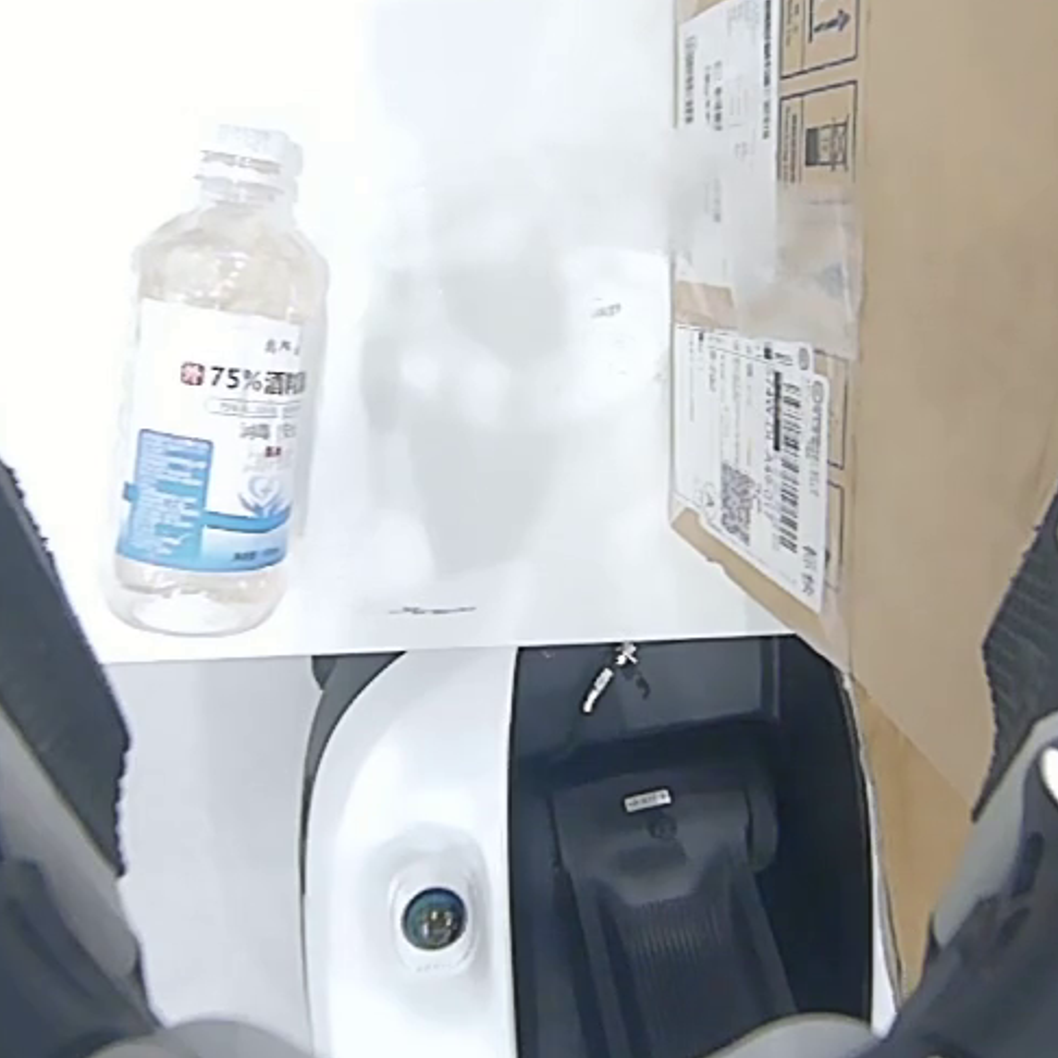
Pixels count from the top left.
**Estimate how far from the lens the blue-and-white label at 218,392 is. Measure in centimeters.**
It's roughly 35.3 cm from the lens.

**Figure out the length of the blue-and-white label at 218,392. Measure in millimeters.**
89 mm or so.

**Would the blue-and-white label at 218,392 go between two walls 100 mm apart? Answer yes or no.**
Yes.

